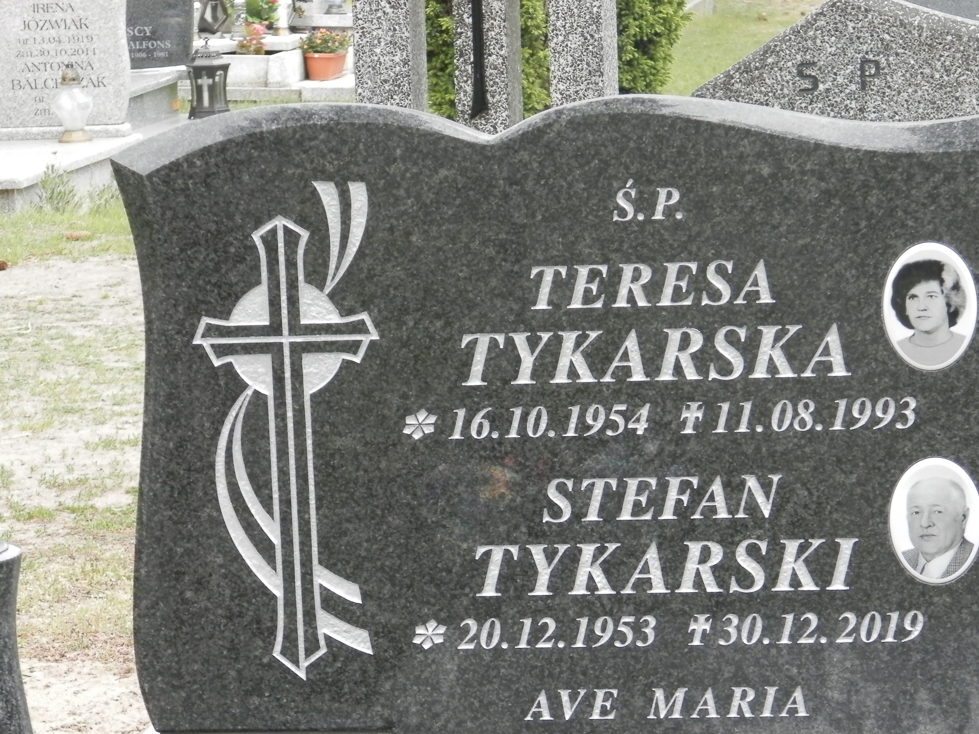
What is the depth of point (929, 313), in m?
4.05
